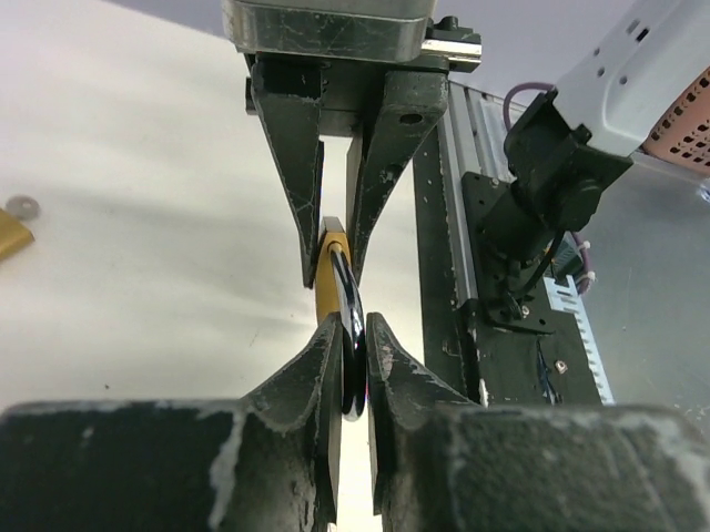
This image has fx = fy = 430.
- am i right that pixel (79,318) is further from camera than pixel (462,223)
(Y/N)
- N
- am i right that pixel (0,364) is further from camera than pixel (100,184)
(Y/N)
- N
- am i right that pixel (131,195) is further from camera than pixel (198,338)
(Y/N)
- Y
- Pixel (185,272) — depth? Tell me briefly.
- Somewhere near 31.6 centimetres.
- In three-dimensional space, how far apart are pixel (198,338) and pixel (462,223)? Tell me briefly.
- Just about 28.1 centimetres.
